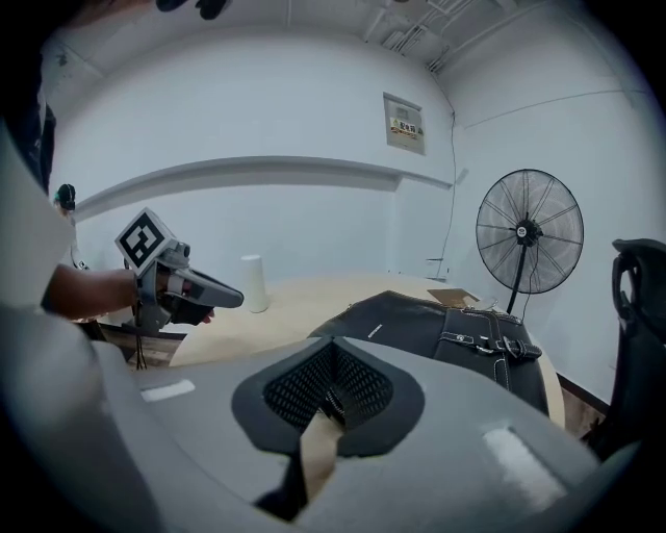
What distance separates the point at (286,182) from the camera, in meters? 1.028
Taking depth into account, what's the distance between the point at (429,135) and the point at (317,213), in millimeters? 1280
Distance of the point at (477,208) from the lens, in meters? 1.038
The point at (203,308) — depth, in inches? 7.4
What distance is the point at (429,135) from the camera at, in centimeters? 108.6
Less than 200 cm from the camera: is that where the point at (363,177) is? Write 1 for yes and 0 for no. 1
